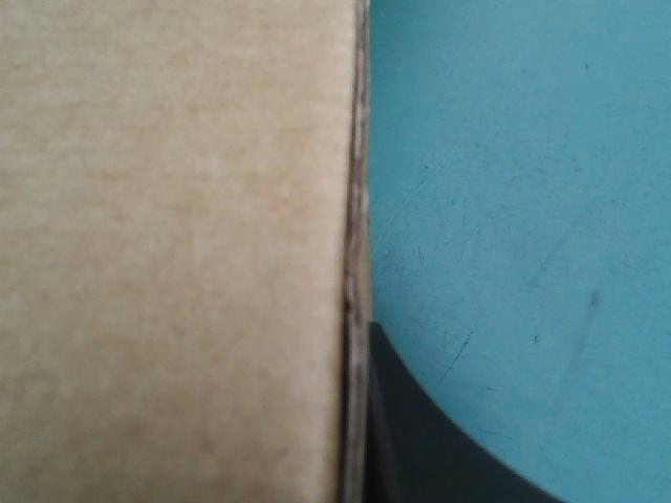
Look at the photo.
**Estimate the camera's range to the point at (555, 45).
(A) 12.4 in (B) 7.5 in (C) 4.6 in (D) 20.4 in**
A

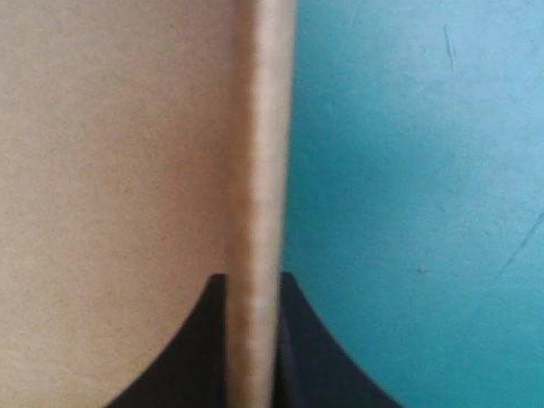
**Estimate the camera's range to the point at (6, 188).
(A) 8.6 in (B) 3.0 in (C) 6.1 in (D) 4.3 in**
C

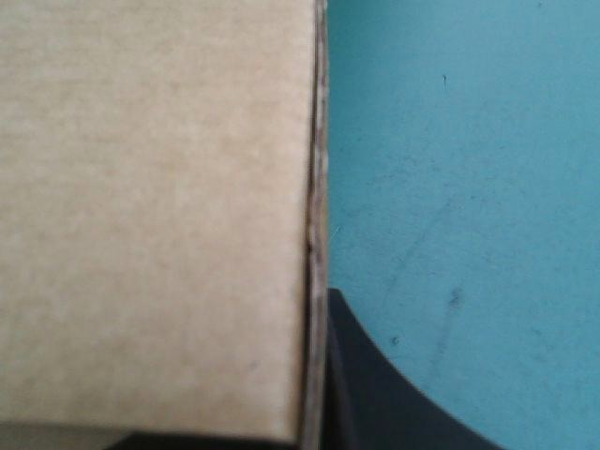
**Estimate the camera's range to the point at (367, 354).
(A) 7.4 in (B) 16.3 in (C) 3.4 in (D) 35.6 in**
C

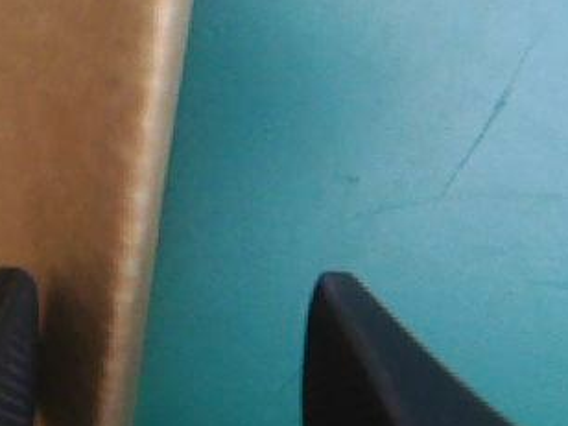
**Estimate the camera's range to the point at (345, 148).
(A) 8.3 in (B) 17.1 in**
A

